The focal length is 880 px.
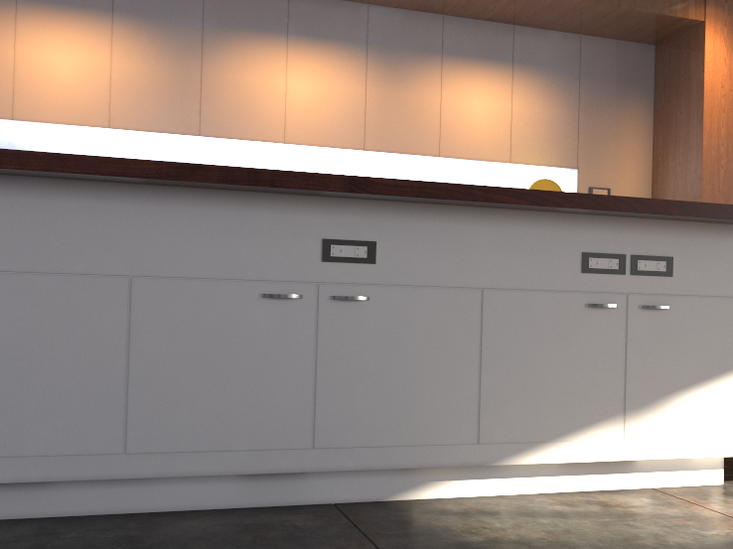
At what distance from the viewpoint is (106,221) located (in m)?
2.44

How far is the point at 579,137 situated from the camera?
5.77 meters

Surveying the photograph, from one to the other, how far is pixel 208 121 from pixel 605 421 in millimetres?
3188

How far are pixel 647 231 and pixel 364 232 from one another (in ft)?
3.18

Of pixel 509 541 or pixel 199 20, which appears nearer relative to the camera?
pixel 509 541

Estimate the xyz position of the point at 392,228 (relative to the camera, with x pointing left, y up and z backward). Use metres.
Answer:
(-0.08, 0.14, -2.64)

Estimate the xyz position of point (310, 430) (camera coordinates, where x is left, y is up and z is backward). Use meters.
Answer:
(0.16, -0.45, -2.56)

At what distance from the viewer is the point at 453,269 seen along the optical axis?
2688 mm

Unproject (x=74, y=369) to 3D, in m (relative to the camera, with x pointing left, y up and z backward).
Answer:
(0.77, -0.26, -2.40)

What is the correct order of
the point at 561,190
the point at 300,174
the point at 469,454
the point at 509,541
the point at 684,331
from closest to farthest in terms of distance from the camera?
1. the point at 509,541
2. the point at 300,174
3. the point at 469,454
4. the point at 684,331
5. the point at 561,190

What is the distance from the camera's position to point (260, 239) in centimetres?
254

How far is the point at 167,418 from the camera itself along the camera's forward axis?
2.46m

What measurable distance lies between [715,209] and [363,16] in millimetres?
3157

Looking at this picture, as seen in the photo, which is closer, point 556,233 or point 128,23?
point 556,233

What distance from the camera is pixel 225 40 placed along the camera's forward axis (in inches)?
204

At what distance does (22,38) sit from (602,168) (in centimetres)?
358

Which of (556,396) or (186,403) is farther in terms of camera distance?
(556,396)

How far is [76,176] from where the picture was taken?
2351 mm

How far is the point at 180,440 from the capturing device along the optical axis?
2468 mm

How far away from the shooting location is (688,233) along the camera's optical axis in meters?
2.91

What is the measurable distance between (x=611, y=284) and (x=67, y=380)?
1669 mm

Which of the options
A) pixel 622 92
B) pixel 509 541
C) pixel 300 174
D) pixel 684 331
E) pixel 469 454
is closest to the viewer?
pixel 509 541

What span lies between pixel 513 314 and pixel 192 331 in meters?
0.98
